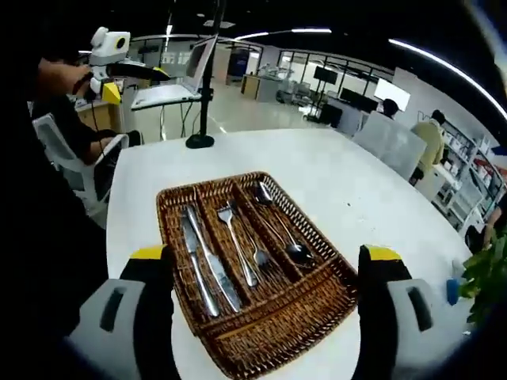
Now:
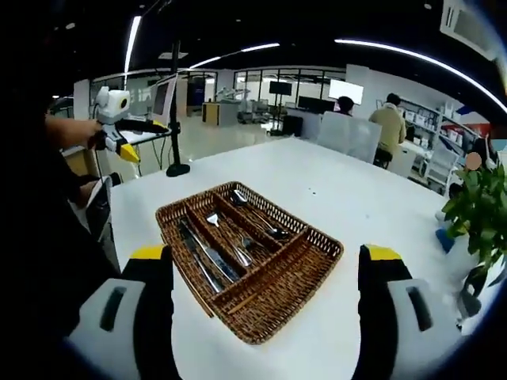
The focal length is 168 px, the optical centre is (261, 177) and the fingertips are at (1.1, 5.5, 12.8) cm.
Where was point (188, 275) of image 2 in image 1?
[181, 281]
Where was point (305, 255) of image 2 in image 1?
[322, 285]
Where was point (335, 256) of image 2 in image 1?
[354, 294]
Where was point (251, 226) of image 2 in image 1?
[270, 237]
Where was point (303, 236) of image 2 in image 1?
[329, 264]
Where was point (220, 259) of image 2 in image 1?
[223, 272]
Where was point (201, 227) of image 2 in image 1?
[208, 225]
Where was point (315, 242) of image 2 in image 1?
[338, 272]
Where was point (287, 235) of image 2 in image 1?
[310, 261]
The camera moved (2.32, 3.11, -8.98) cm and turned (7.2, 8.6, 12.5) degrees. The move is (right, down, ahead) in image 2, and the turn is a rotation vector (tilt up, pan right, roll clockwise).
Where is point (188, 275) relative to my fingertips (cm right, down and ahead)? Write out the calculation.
Same point in image 1: (181, 281)
Lens distortion: too large to triangulate
Estimated depth ~ 21.7 cm
Right of the camera ~ -11.7 cm
Down from the camera ~ 15.9 cm
Offset = (right, down, depth) - fingertips = (-11.7, 15.9, 21.7) - (1.1, 5.5, 12.8) = (-12.8, 10.4, 8.9) cm
Between the fingers? no
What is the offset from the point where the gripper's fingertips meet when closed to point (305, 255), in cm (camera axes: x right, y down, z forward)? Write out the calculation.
Same point in image 1: (322, 285)
Lens distortion: too large to triangulate
Estimated depth ~ 31.7 cm
Right of the camera ~ 9.2 cm
Down from the camera ~ 16.4 cm
Offset = (right, down, depth) - fingertips = (9.2, 16.4, 31.7) - (1.1, 5.5, 12.8) = (8.1, 10.9, 18.9) cm
Between the fingers? no
